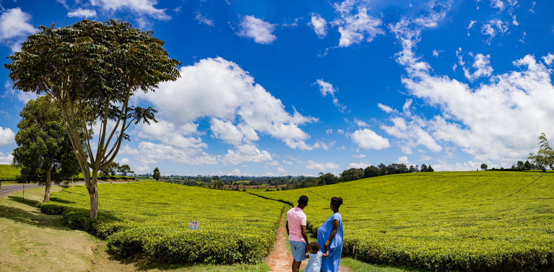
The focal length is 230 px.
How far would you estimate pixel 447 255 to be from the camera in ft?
31.3

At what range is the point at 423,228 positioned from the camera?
53.1 feet

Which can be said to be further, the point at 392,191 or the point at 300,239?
the point at 392,191

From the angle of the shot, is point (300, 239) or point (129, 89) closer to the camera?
point (300, 239)

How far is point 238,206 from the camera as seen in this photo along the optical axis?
36.3 meters

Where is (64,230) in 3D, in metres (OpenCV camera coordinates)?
(-13.37, 5.97, 14.69)

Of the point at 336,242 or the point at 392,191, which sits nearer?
the point at 336,242

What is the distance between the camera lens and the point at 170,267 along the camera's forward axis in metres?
10.1

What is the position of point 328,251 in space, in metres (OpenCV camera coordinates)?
(1.43, 3.20, 6.45)

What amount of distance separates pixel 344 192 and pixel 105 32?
2332 inches

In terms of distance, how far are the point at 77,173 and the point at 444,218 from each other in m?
39.8

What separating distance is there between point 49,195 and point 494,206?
50.7m

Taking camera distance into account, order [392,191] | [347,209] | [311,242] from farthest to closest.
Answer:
1. [392,191]
2. [347,209]
3. [311,242]

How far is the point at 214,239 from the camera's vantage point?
11273 mm

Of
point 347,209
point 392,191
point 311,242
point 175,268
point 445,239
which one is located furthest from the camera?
point 392,191

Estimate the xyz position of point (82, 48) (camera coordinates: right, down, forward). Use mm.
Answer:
(-11906, -5381, 14289)

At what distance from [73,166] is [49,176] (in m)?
2.19

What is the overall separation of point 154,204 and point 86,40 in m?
24.0

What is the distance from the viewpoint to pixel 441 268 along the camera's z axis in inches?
375

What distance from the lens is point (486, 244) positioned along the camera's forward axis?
10602mm

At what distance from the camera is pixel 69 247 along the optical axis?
11125 millimetres

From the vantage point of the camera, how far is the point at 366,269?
10273mm

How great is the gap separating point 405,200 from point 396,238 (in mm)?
35611
